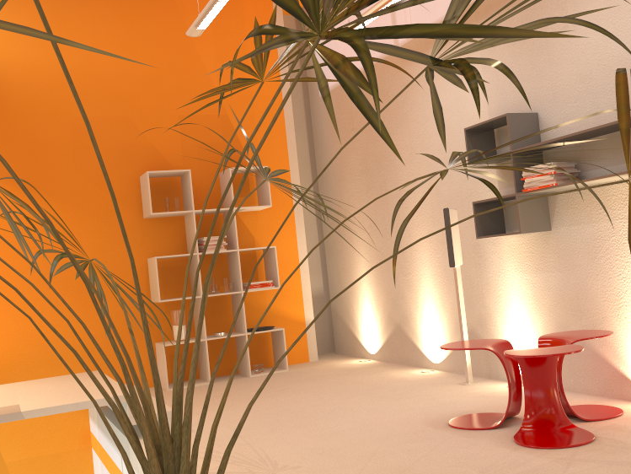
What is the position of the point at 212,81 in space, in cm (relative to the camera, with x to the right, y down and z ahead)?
(-104, -158, 756)

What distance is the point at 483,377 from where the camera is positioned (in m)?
5.74

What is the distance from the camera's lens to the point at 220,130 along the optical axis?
24.8 ft

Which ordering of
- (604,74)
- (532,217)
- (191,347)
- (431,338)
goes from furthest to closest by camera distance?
(191,347)
(431,338)
(532,217)
(604,74)

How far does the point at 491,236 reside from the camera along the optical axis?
5.10 m

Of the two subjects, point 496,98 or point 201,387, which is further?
point 201,387

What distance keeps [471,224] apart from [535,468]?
267cm

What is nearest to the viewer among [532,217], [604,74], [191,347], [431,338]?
[604,74]

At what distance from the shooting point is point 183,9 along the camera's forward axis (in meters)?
7.49

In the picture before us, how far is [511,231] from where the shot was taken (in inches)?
209

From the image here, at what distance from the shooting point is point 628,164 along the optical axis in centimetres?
160

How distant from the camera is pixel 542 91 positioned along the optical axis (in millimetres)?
4888

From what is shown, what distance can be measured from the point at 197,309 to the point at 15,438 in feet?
6.35

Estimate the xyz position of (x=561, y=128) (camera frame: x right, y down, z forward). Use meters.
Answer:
(1.57, -0.69, 4.76)

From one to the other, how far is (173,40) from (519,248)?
13.5 ft

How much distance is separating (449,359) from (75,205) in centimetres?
366

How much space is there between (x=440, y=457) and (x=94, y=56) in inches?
205

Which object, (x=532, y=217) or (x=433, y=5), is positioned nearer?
(x=532, y=217)

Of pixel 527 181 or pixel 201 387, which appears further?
pixel 201 387

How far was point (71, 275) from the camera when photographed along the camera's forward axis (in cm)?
688

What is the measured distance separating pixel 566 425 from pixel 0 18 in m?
5.89

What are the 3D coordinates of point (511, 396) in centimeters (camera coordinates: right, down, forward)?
(109, 89, 417)

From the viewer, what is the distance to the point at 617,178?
424 centimetres
